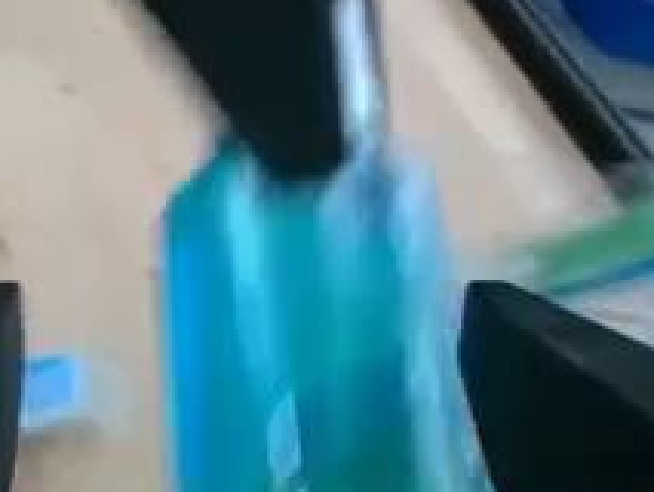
<question>Looking at this photo, what's the depth of the point at (391, 287)?</question>
<answer>About 12.2 centimetres.</answer>
<question>What's the camera's distance to the point at (244, 99)?</question>
<answer>About 11.4 centimetres.</answer>
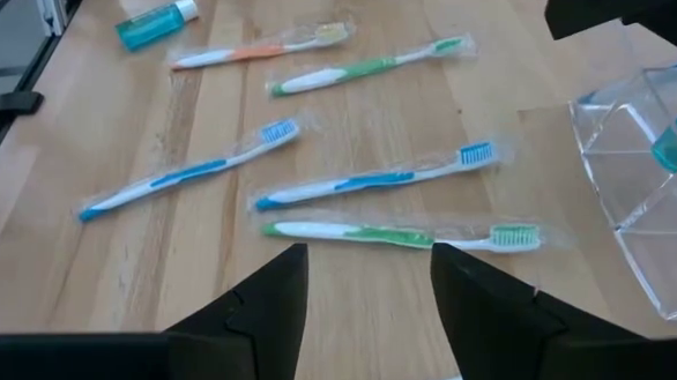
<question>Looking at this photo, what's the depth of the point at (288, 23)?</question>
<answer>About 41.1 centimetres.</answer>
<question>What's the camera's distance to the point at (129, 180)?</question>
<answer>About 30.4 centimetres.</answer>
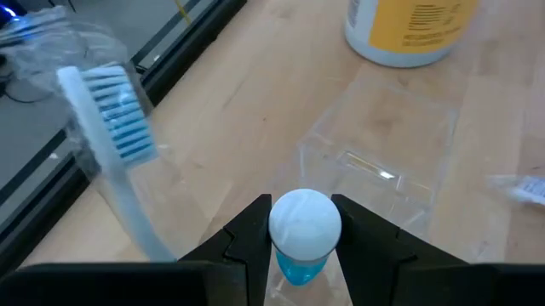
<question>Looking at this photo, what's the depth of the point at (247, 145)?</question>
<answer>About 23.2 centimetres.</answer>
<question>What's the camera's distance to the point at (91, 218)?</question>
<answer>About 21.3 centimetres.</answer>
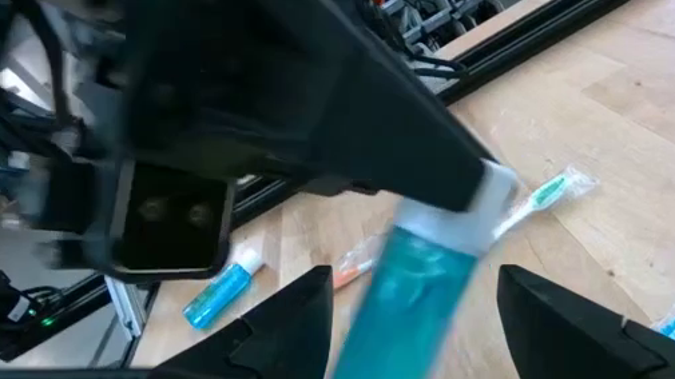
<question>Looking at this photo, what's the depth of the point at (563, 140)?</question>
<answer>About 34.0 centimetres.</answer>
<question>What's the camera's distance to the point at (381, 30)?</question>
<answer>About 46.6 centimetres.</answer>
